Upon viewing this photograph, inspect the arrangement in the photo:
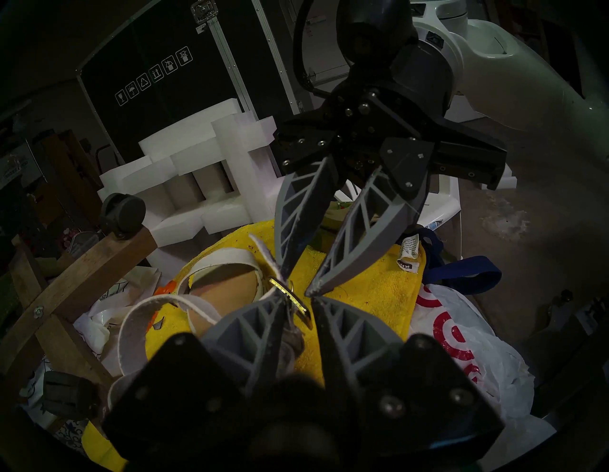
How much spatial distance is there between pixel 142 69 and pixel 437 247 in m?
1.37

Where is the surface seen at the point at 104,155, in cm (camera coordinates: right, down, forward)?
(-194.1, -76.8, 196.3)

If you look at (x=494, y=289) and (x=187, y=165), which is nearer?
(x=187, y=165)

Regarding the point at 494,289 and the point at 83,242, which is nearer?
the point at 494,289

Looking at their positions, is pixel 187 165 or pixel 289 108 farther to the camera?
pixel 289 108

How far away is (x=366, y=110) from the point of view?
0.14 metres

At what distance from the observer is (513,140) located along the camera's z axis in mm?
2083

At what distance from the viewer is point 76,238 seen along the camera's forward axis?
1197 millimetres

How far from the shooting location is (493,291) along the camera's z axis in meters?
0.99

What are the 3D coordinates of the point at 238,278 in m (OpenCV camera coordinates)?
(-0.066, 0.045, 0.232)

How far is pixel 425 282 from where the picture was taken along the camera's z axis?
0.21m

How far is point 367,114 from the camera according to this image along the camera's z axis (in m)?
0.14

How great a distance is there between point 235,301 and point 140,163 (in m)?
1.08

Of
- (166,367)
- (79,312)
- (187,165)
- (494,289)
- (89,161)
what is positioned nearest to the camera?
(166,367)

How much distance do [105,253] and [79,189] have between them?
272.7 centimetres

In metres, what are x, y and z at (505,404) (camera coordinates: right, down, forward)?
(0.139, 0.117, 0.118)

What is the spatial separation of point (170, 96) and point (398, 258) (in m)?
1.25

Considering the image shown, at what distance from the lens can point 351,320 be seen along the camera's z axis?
95 mm

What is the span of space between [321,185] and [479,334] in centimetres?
16.6

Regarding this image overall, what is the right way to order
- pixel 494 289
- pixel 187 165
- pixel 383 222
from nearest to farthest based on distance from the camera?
pixel 383 222 → pixel 187 165 → pixel 494 289

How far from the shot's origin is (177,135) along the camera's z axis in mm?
976

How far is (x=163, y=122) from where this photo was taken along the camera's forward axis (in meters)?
1.06

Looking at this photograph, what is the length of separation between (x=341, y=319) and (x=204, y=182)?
1195 millimetres
